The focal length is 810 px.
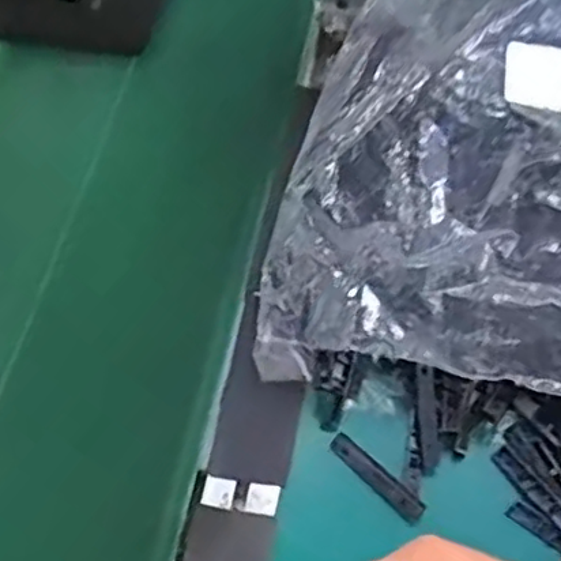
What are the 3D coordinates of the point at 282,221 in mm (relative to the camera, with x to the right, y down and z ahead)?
(2, -36, 509)

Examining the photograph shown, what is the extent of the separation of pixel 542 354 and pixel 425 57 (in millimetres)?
203

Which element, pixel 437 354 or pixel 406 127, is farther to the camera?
pixel 406 127

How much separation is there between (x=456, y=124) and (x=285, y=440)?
8.34 inches

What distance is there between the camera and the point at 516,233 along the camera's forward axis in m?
0.455

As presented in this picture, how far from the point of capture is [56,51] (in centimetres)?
64.5

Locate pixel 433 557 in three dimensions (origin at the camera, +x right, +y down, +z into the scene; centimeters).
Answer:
(6.5, 11.7, 32.9)

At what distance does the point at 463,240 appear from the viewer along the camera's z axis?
457 millimetres

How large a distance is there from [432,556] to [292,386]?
155 millimetres

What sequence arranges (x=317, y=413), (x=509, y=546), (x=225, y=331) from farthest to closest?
1. (x=225, y=331)
2. (x=317, y=413)
3. (x=509, y=546)

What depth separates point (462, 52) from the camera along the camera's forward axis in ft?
1.653

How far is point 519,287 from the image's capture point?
441 millimetres

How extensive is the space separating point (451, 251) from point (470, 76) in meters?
0.113

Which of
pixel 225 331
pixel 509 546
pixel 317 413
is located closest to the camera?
pixel 509 546

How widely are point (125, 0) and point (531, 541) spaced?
1.661 feet

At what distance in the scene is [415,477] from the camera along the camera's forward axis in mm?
435

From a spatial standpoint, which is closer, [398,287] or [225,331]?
[398,287]

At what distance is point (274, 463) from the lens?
448 millimetres

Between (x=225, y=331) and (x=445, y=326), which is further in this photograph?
(x=225, y=331)

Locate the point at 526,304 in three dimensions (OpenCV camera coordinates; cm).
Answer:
(13.7, 1.3, 43.9)

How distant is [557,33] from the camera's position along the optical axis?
1.637 feet

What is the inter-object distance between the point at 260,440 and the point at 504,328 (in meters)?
0.151

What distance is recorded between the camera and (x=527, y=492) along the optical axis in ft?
1.394
